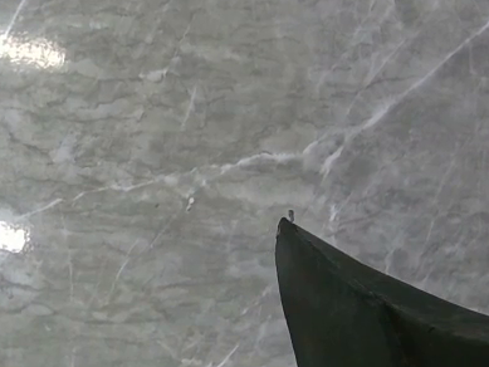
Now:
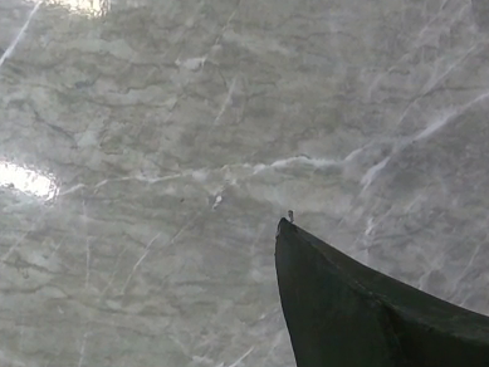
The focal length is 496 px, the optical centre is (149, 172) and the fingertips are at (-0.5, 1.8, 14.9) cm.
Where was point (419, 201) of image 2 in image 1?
[374, 185]
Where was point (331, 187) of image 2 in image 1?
[294, 180]
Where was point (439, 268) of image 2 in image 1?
[400, 246]
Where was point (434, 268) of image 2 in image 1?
[396, 246]
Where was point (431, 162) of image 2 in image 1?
[381, 148]
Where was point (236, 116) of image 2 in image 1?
[200, 121]
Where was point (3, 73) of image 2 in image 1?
out of view
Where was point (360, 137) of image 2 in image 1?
[314, 130]
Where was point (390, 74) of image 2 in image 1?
[333, 71]
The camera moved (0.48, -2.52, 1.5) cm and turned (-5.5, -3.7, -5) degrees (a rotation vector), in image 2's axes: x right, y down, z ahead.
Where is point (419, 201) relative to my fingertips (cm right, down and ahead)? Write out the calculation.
Match in image 1: (374, 185)
Lens distortion: small
Without the rotation = (374, 185) rotated by (5.5, 3.7, 5) degrees = (414, 159)
Shift in y = 159 - 201 = -42 px
Pixels from centre = 159 - 172 = -13 px
Depth = (focal length · move down - pixels from centre · move ahead) / shift = (496 · (-2.52) - (-13) · 1.5) / (-42) = (-1249.92 - (-19.5)) / (-42) = -1230.42 / (-42) = 29.3 cm
Right of the camera ≈ 16.1 cm
Down from the camera ≈ 1.8 cm
From the fingertips = (right, down, depth) - fingertips = (16.1, 1.8, 29.3) - (-0.5, 1.8, 14.9) = (16.6, 0.0, 14.4) cm
Between the fingers? no
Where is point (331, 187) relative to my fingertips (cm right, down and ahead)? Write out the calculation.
Match in image 1: (294, 180)
Lens distortion: small
Without the rotation = (294, 180) rotated by (5.5, 3.7, 5) degrees = (331, 146)
Shift in y = 146 - 187 = -41 px
Pixels from centre = 146 - 172 = -26 px
Depth = (focal length · move down - pixels from centre · move ahead) / shift = (496 · (-2.52) - (-26) · 1.5) / (-41) = (-1249.92 - (-39)) / (-41) = -1210.92 / (-41) = 29.5 cm
Right of the camera = (x - centre x) · depth / focal length = (331 - 149) · 29.5 / 496 = 10.8 cm
Down from the camera = (y - centre y) · depth / focal length = (187 - 172) · 29.5 / 496 = 0.9 cm
From the fingertips = (right, down, depth) - fingertips = (10.8, 0.9, 29.5) - (-0.5, 1.8, 14.9) = (11.3, -0.9, 14.6) cm
Between the fingers? no
